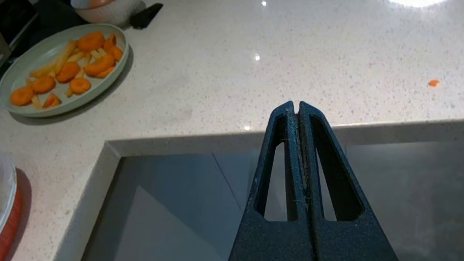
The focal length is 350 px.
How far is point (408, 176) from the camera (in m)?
1.214
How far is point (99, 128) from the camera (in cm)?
44.9
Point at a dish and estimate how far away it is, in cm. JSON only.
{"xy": [33, 66], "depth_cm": 54.2}
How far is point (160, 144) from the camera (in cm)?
43.2
